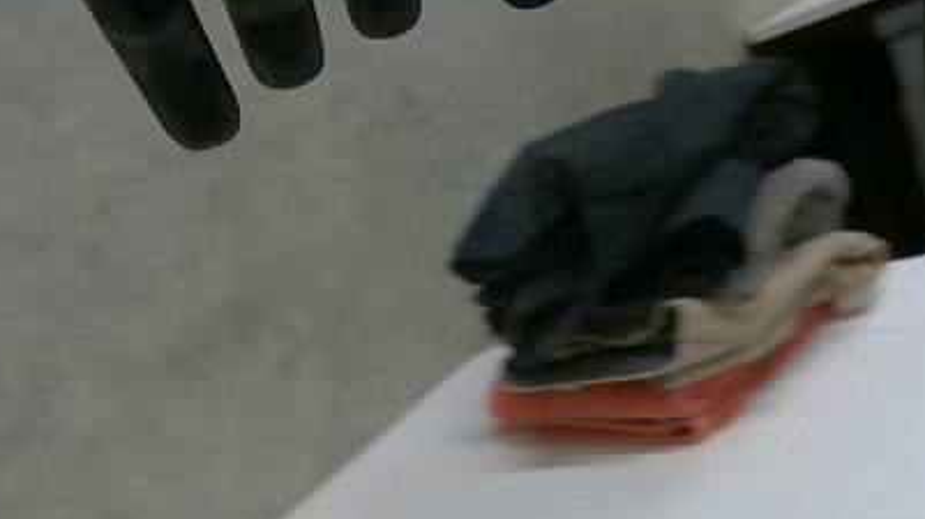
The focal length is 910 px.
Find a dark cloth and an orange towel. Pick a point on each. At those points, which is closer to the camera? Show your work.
Dark cloth: at (623, 211), depth ≈ 50.1 cm
Orange towel: at (612, 411), depth ≈ 59.4 cm
Depths: 50.1 < 59.4
Answer: dark cloth
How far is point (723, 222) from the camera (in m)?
0.511
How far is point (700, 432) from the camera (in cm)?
56.9
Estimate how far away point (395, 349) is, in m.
0.894
